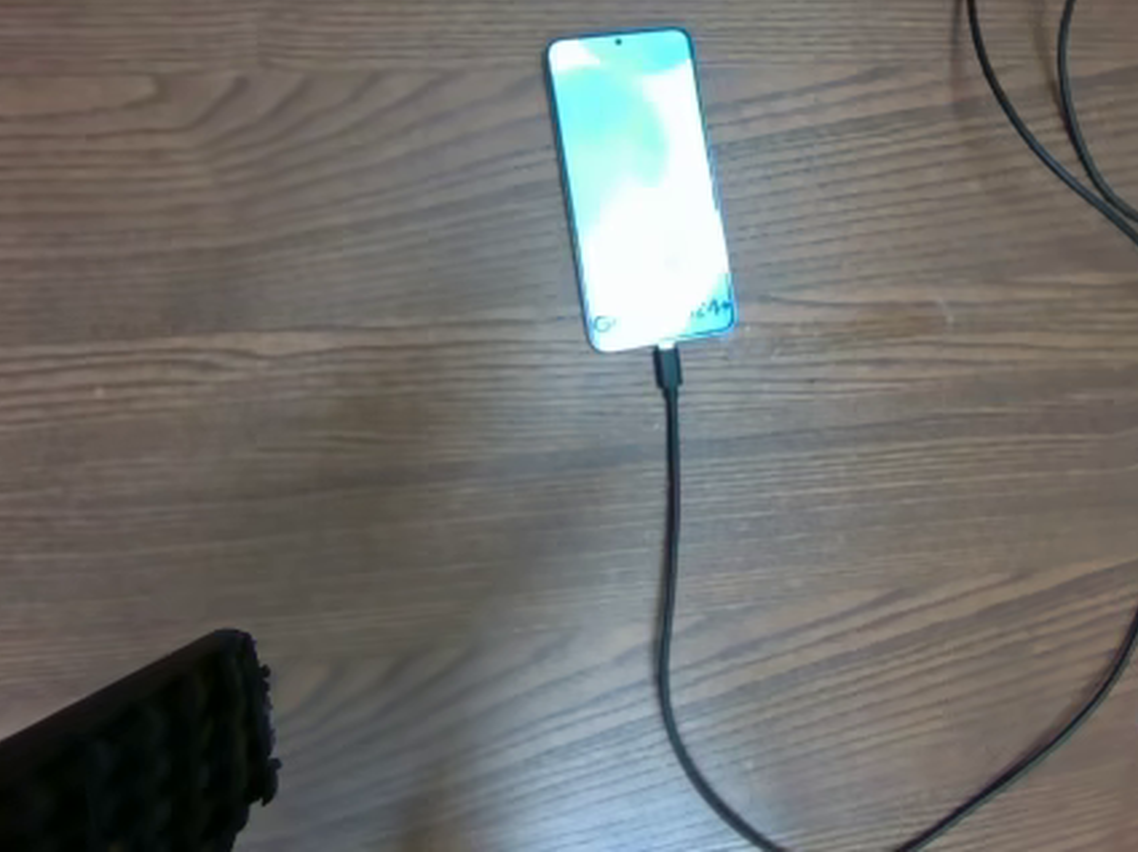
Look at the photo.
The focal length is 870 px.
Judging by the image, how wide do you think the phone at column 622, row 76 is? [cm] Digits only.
7.4

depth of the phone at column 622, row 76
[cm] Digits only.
43.8

